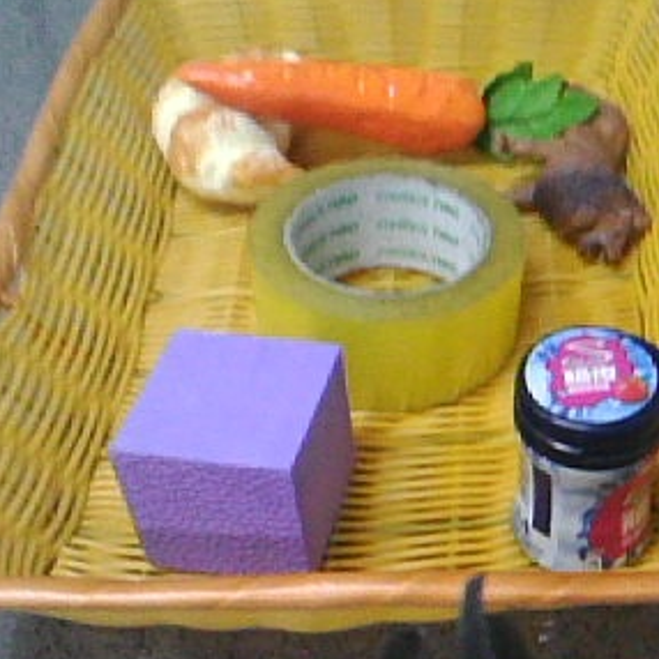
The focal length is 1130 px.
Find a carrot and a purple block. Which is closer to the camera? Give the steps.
Carrot: pixel (422, 111), depth ≈ 52.8 cm
Purple block: pixel (233, 450), depth ≈ 34.9 cm
Comparison: 34.9 < 52.8
Answer: purple block
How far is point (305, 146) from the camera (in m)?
0.555
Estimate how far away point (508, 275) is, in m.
0.431
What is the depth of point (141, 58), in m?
0.555
